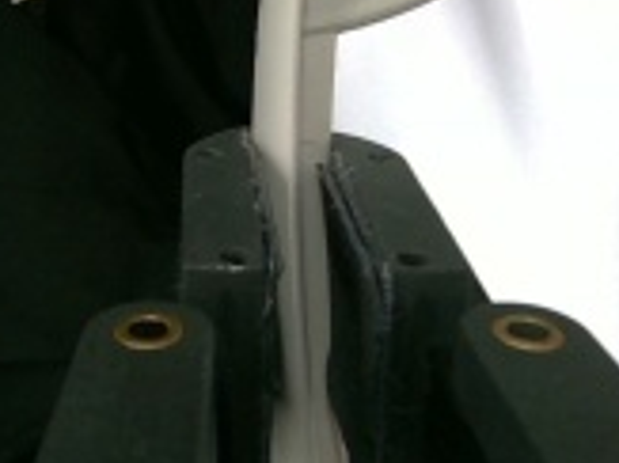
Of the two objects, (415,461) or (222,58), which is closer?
(415,461)

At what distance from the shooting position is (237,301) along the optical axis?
77 millimetres

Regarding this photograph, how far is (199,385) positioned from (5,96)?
24.3 centimetres

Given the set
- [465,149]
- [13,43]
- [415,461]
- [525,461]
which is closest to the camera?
[525,461]

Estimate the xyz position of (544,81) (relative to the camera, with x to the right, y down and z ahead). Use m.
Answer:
(0.054, -0.035, 0.197)

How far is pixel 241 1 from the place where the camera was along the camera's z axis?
12.82 inches

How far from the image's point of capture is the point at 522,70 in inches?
7.83

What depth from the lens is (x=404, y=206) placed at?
0.09 metres

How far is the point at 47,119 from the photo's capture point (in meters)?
0.28

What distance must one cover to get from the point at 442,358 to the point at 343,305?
13 mm

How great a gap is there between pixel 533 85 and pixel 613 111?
1.8cm

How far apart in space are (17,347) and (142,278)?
0.140 feet

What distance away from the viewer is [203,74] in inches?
12.71

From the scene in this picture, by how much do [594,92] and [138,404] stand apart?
0.16 m

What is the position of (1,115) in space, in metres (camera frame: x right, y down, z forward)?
(-0.107, -0.040, 0.274)

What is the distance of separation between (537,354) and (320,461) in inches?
1.24

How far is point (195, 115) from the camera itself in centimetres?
31.5

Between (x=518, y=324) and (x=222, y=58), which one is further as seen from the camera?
(x=222, y=58)

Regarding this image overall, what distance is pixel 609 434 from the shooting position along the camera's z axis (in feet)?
0.21

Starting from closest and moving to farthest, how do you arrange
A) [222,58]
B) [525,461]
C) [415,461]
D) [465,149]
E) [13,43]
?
[525,461], [415,461], [465,149], [13,43], [222,58]

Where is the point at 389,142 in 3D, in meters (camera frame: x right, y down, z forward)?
(0.019, -0.022, 0.202)

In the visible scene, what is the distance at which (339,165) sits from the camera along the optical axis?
9.6 centimetres
